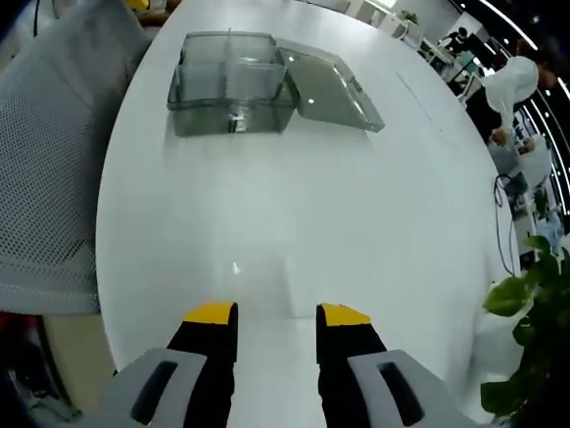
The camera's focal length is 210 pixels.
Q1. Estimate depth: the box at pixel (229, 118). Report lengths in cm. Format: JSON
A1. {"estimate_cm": 16.5}

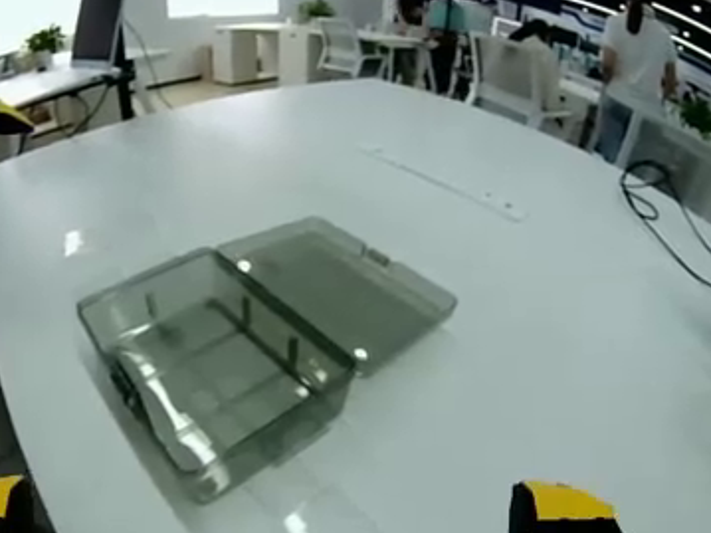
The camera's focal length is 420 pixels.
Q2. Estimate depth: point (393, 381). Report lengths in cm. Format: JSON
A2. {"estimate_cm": 28.9}

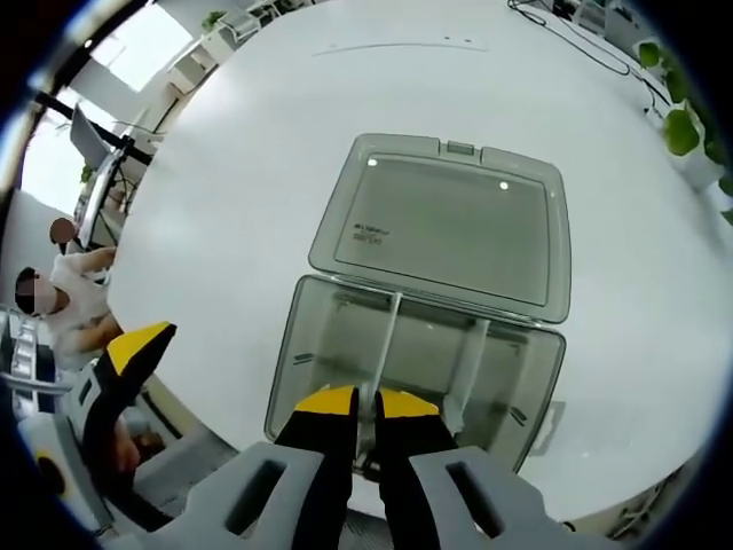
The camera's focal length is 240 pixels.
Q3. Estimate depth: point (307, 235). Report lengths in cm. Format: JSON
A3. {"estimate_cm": 20.1}

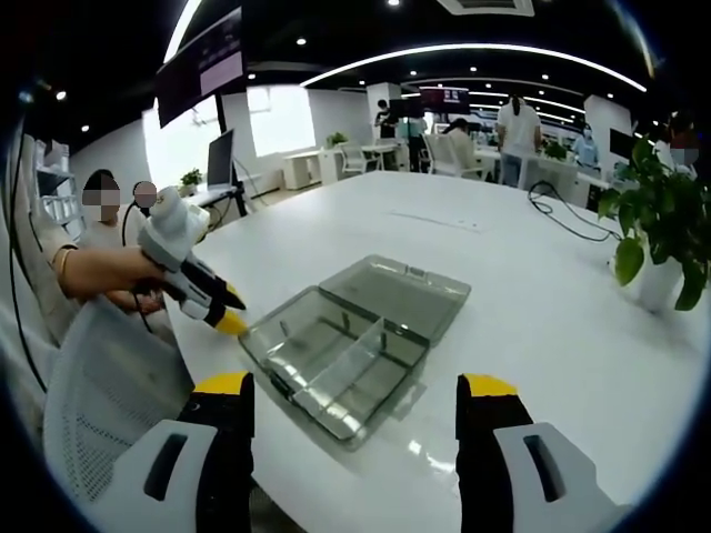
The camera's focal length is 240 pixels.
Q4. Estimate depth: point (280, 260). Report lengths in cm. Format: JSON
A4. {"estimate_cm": 45.8}

